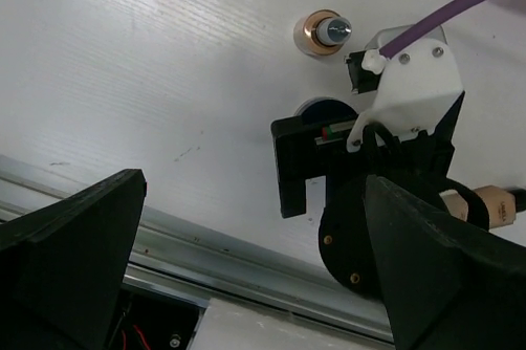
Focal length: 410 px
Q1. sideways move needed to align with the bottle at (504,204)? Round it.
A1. 0.23m right, approximately.

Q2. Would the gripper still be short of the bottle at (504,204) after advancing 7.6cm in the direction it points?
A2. Yes

